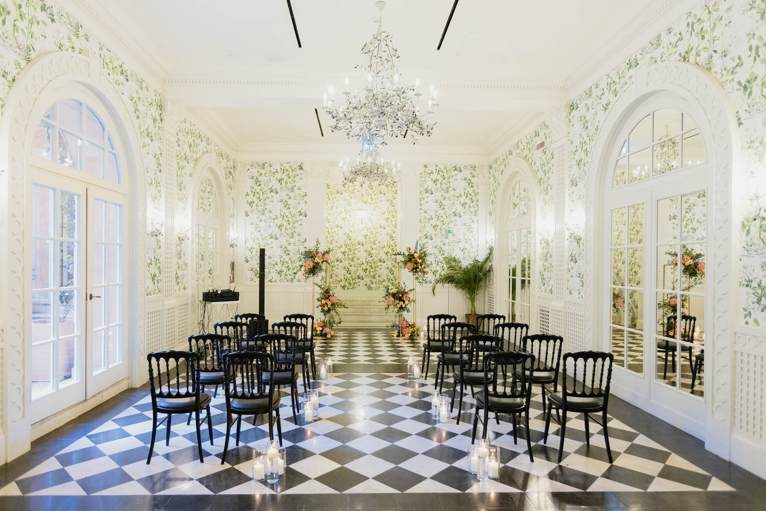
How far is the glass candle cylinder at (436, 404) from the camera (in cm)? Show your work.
Opposite edges: (436, 391), (434, 420)
True size ≈ 30.6 cm
Size in the image = √((436 − 434)² + (420 − 391)²) = 29 px
Focal length ≈ 460 px
Distance = focal length × true size / size in the image = 460 × 30.6 / 29 = 485.4 cm
